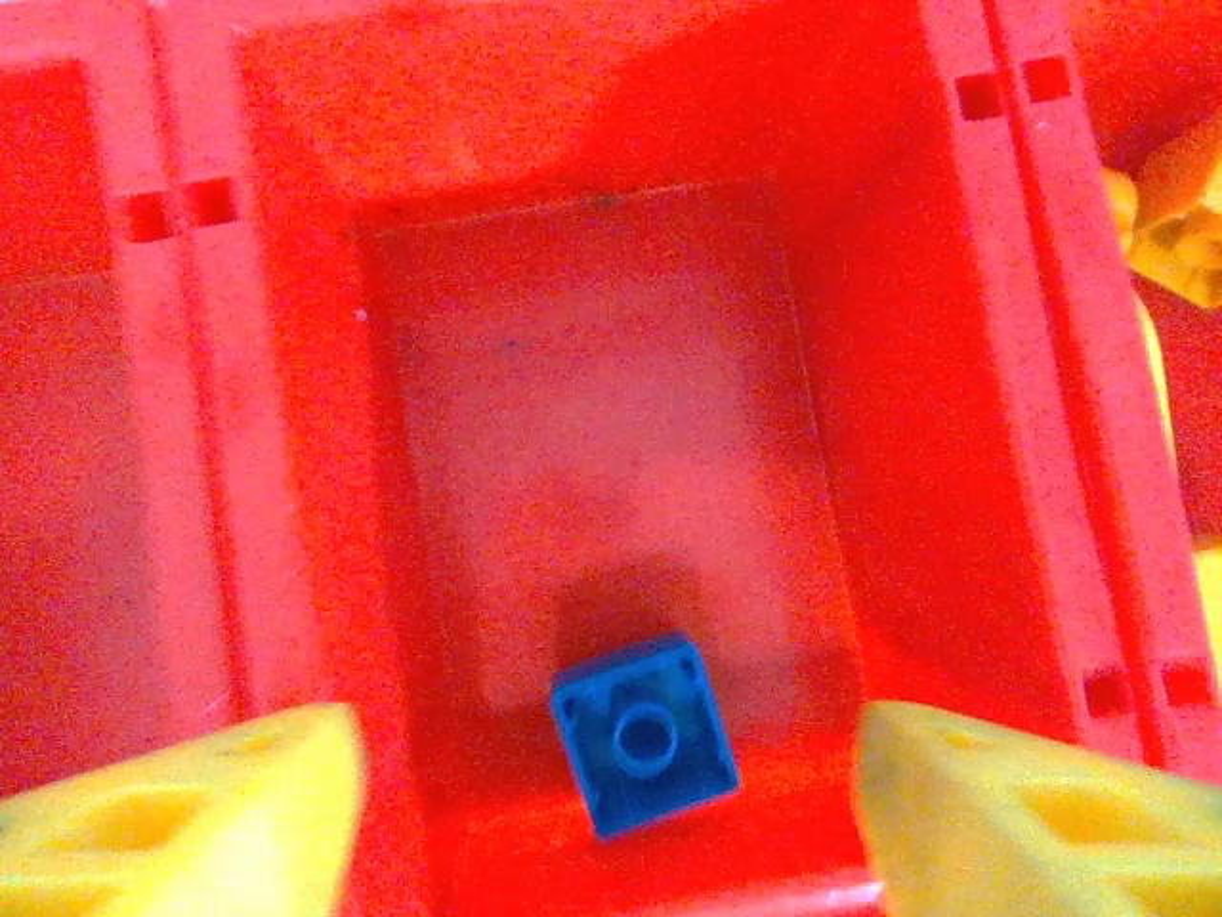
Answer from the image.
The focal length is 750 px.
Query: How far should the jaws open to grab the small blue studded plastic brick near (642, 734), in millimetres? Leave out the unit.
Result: 31
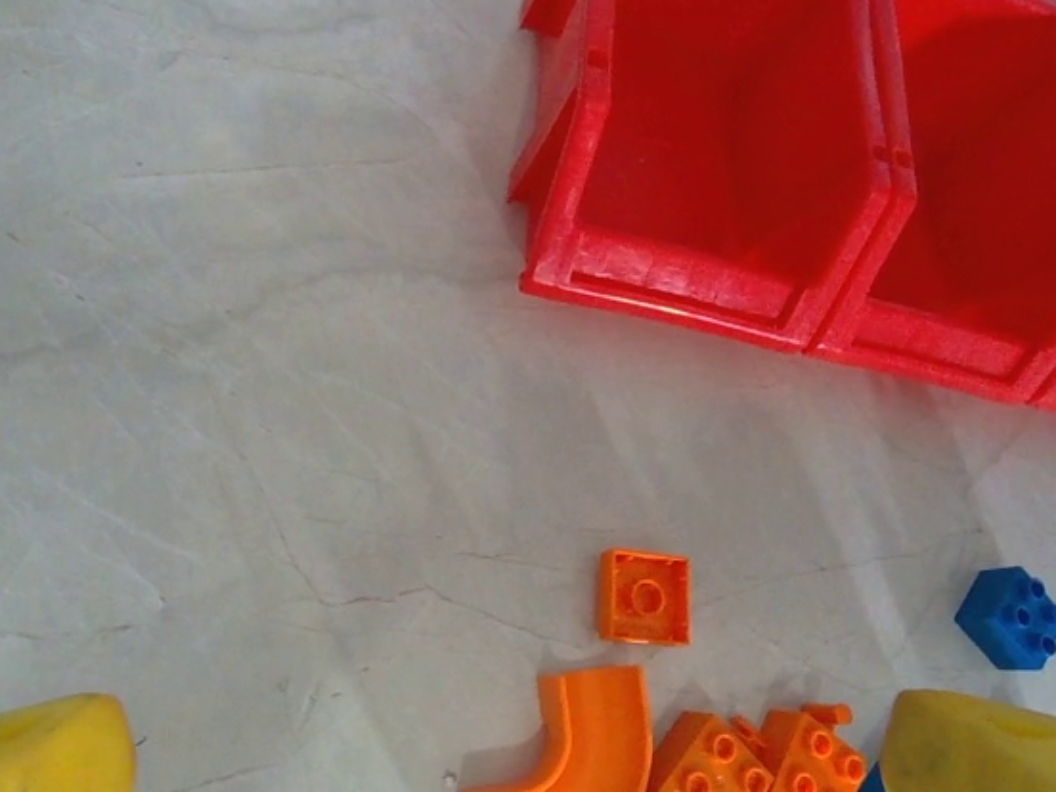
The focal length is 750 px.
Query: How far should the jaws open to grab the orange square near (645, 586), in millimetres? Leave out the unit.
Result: 33
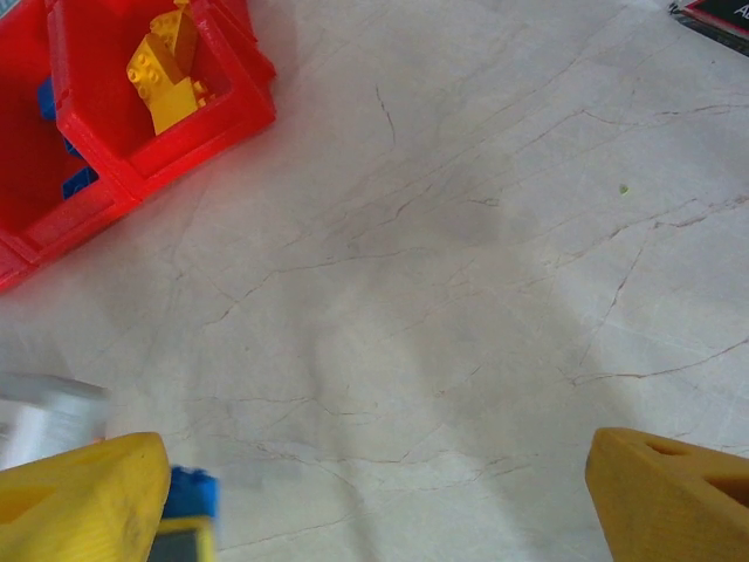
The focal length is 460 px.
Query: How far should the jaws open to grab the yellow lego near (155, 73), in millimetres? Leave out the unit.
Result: 36
